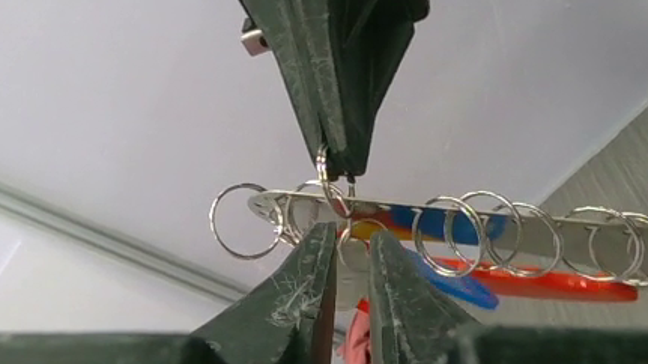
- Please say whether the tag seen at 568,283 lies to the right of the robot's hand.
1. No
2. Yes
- 2. Yes
